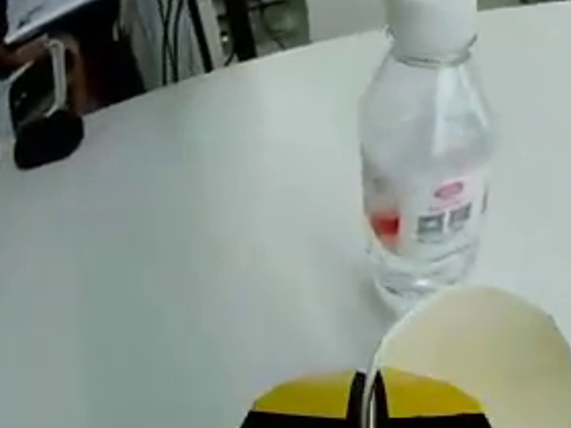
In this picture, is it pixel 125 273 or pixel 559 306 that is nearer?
pixel 559 306

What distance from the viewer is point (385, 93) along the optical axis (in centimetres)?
15.5

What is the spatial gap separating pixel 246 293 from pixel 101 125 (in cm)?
30.7

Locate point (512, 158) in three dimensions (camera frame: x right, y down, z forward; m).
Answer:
(0.180, -0.043, 0.309)

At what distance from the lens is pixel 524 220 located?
0.264m

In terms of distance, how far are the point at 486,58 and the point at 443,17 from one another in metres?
0.371

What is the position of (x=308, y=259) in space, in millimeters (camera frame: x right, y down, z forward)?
(14, 29, 281)

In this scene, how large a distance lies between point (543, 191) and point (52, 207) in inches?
16.77

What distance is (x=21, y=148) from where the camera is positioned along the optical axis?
0.437 metres

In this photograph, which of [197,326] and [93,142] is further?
[93,142]

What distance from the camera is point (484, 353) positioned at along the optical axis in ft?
0.382

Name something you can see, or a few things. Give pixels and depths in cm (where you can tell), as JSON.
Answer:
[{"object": "clear plastic water bottle", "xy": [426, 152]}, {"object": "cream paper cup", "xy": [481, 377], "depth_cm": 11.4}, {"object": "white tabletop", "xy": [158, 295], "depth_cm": 28.0}]

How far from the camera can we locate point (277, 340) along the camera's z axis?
242mm

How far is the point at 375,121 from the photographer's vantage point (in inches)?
6.38

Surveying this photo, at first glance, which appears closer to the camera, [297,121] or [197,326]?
[197,326]

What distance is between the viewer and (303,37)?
1.911m

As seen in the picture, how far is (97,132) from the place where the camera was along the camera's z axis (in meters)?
0.455

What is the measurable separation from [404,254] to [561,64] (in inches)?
15.03
